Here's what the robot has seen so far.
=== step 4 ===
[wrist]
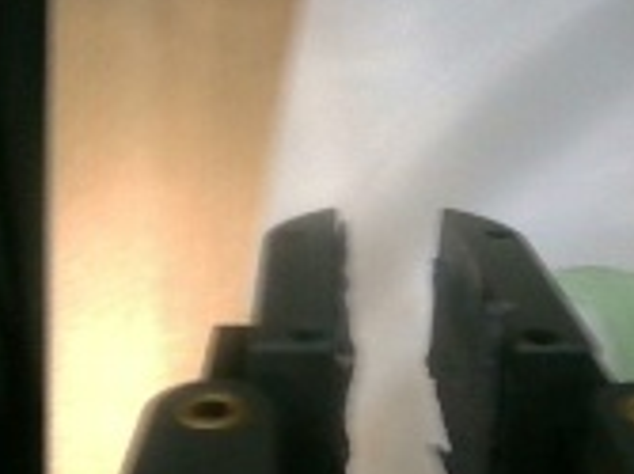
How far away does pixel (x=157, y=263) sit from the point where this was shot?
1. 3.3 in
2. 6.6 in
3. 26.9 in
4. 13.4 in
2
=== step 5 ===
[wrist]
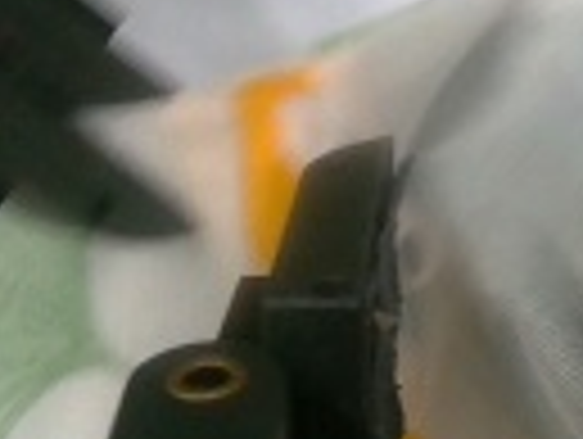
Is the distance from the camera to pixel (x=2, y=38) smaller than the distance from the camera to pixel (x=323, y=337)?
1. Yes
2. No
2
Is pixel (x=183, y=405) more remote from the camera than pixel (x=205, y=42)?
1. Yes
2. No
2
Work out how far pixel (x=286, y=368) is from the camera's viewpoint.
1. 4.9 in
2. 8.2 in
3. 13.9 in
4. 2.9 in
4
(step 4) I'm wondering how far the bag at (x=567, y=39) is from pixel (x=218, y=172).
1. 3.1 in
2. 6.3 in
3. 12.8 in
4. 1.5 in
1
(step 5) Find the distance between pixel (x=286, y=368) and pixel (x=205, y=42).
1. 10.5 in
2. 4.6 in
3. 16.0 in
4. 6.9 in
4
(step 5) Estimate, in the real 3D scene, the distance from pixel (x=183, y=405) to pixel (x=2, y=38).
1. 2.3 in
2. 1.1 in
1
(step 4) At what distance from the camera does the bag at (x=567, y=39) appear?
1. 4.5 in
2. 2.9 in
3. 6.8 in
3
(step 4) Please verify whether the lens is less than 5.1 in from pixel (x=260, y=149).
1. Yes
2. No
2
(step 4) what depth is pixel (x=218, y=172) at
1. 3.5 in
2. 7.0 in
2
